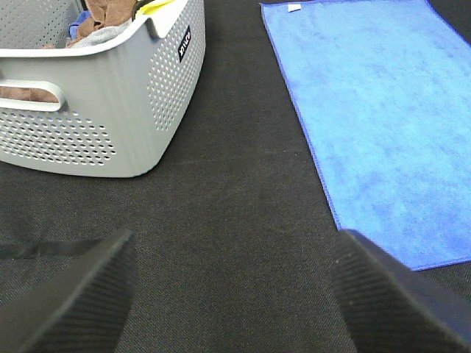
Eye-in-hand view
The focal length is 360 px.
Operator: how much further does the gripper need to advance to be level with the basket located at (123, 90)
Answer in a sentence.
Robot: The along-axis distance from the fingertips to the basket works out to 248 mm.
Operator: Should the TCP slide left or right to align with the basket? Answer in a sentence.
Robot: To center on the basket, the arm must translate left.
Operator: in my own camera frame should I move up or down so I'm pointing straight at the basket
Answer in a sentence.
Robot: The gripper, to aim squarely at the basket, must move in the image up.
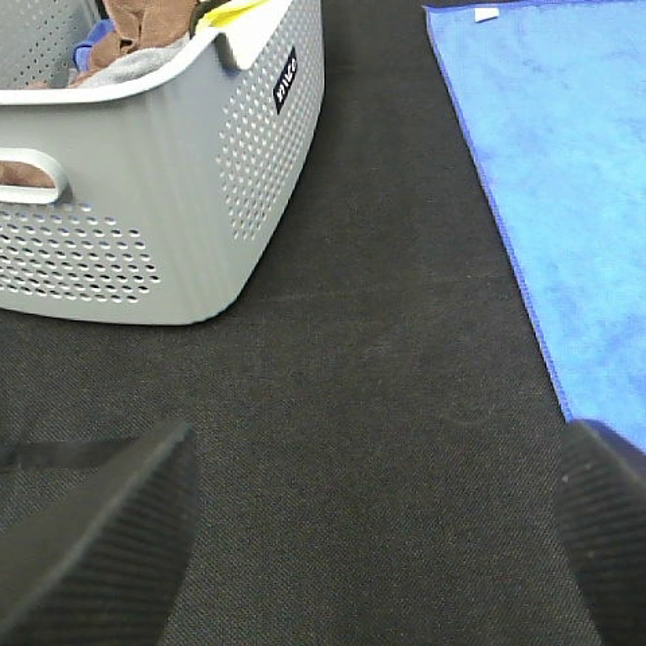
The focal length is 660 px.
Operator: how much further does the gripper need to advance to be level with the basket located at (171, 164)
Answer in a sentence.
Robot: The along-axis distance from the fingertips to the basket works out to 248 mm.
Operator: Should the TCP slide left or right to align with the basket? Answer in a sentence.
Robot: To center on the basket, the arm must translate left.
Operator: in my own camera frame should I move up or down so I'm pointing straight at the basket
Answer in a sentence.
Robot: The gripper, to aim squarely at the basket, must move in the image up.
